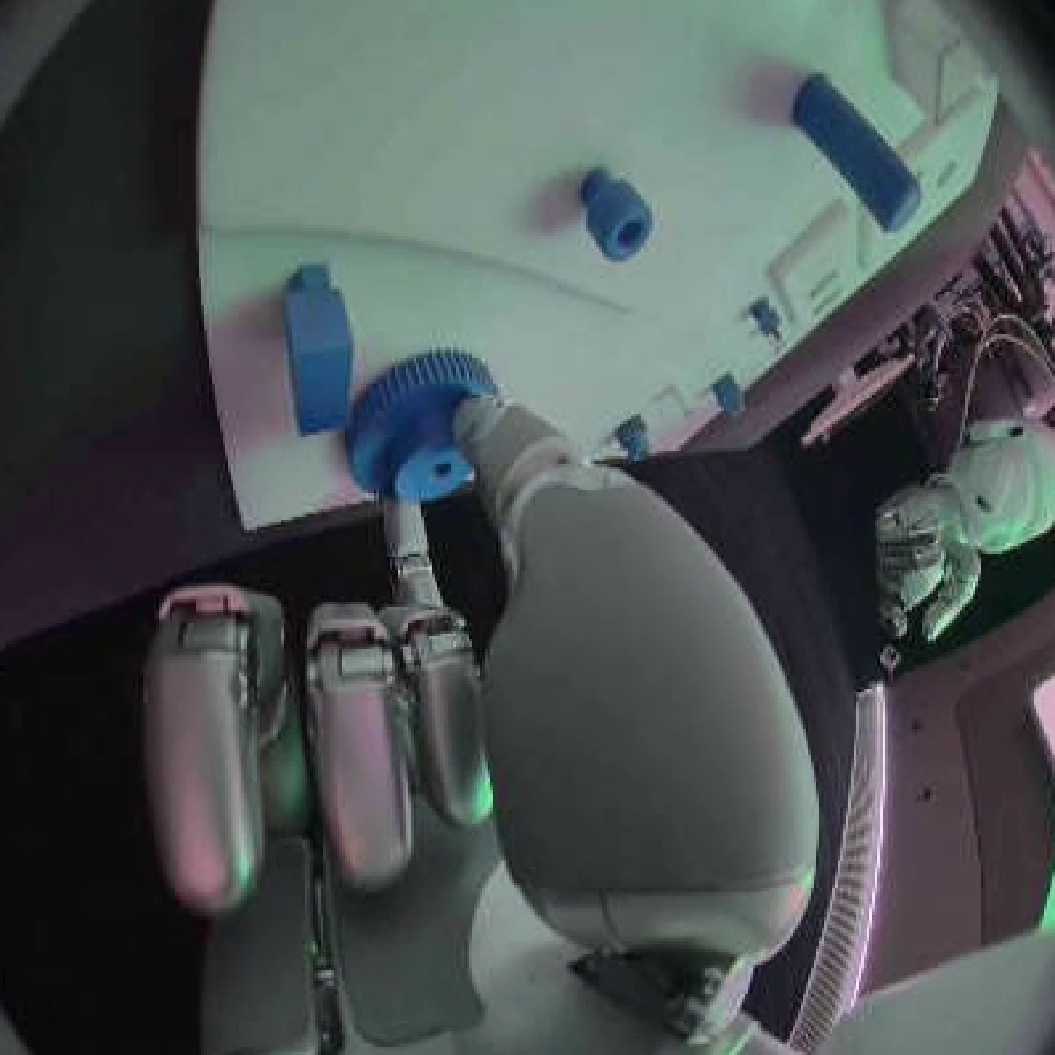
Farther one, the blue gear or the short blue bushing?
The blue gear.

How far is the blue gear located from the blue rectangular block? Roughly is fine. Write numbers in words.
Six centimetres.

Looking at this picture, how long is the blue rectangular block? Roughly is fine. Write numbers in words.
Three centimetres.

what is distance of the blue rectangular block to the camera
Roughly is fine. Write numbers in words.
Six centimetres.

